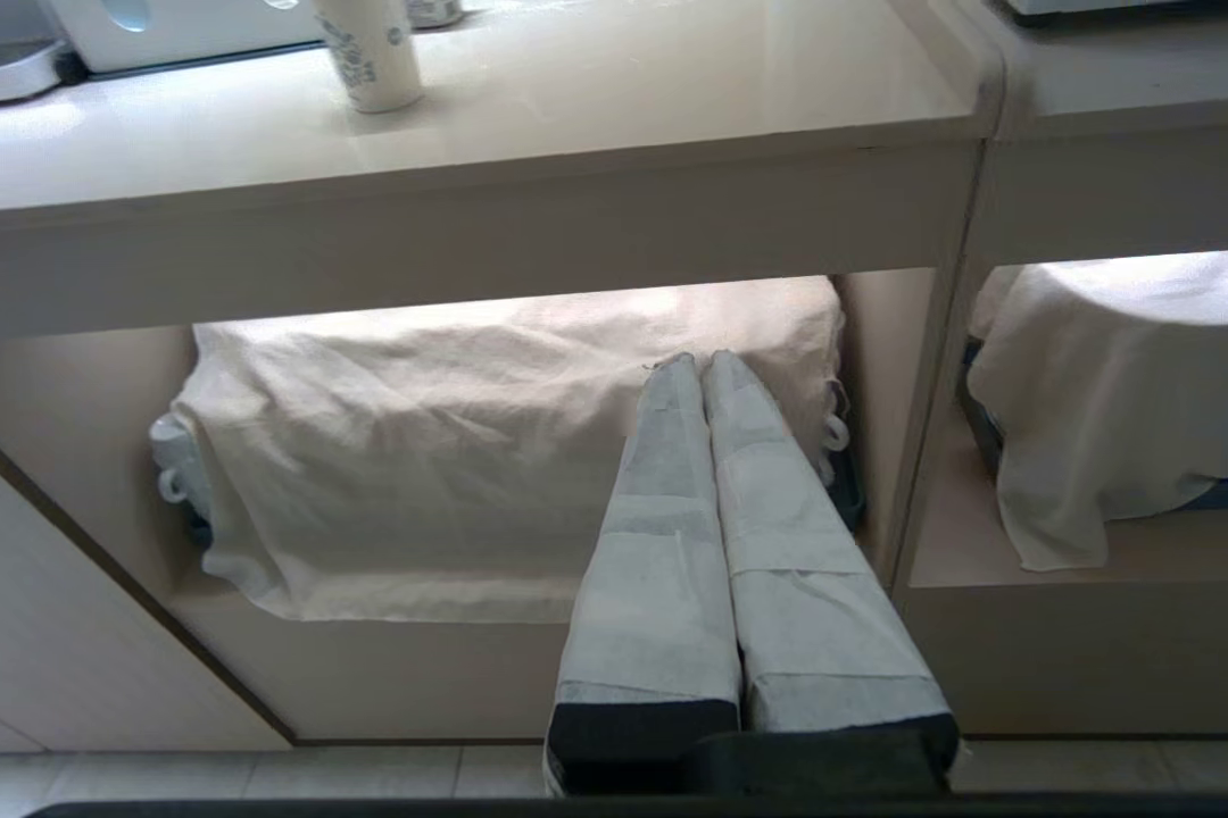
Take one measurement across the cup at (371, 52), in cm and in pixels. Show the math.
Actual span ≈ 5.6 cm
Endpoints: (332, 59), (413, 45)
Apparent span = sqrt((413 - 332)^2 + (59 - 45)^2) = 82 px
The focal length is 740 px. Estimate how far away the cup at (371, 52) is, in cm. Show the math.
Depth = focal length * actual span / apparent span = 740 * 5.6 / 82 = 50.5 cm
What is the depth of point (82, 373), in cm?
74.9
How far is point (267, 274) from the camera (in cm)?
51.2
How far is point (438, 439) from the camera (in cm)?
78.7
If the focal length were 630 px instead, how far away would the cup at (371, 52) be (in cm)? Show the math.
Depth = focal length * actual span / apparent span = 630 * 5.6 / 82 = 43.0 cm
